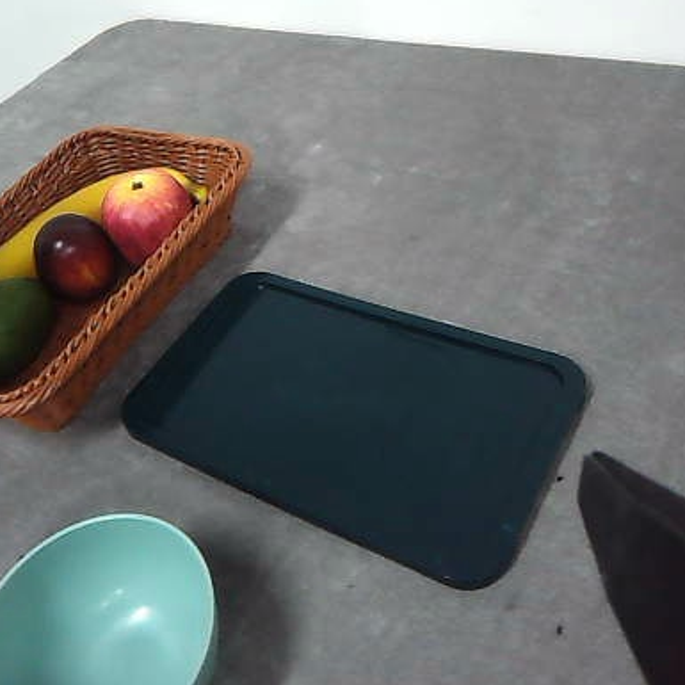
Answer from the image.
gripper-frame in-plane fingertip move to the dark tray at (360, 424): 4.6 cm to the right and 18.3 cm down
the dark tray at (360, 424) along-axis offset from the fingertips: 32.2 cm
